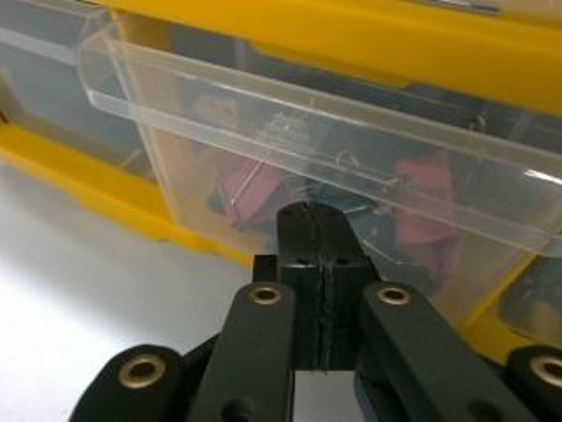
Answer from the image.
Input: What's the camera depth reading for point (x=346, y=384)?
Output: 139 mm.
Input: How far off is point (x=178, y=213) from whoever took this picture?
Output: 154 mm.
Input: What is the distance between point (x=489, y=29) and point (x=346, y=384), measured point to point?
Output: 120 mm.
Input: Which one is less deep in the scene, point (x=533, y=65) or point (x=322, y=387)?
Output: Point (x=533, y=65).
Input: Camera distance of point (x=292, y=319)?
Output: 65 mm.
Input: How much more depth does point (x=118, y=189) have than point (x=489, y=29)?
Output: 104 mm.
